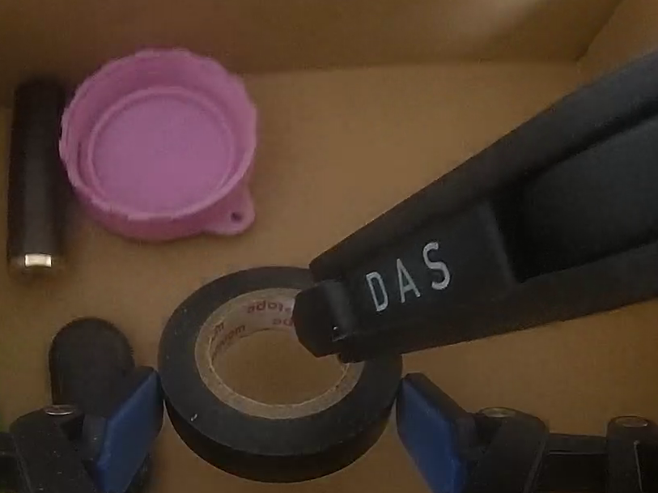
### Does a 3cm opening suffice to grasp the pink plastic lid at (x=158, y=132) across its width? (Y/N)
N

